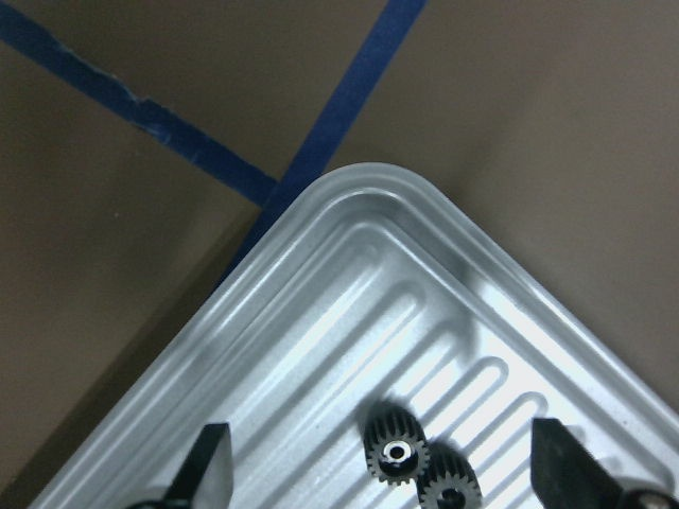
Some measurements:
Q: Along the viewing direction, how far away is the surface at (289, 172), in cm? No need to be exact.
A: 16 cm
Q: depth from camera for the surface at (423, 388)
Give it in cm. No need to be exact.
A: 17 cm
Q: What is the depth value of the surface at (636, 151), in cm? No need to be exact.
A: 16 cm
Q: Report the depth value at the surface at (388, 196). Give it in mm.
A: 155 mm
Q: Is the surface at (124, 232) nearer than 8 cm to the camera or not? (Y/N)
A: N
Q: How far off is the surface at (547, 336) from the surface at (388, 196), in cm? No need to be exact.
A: 7 cm
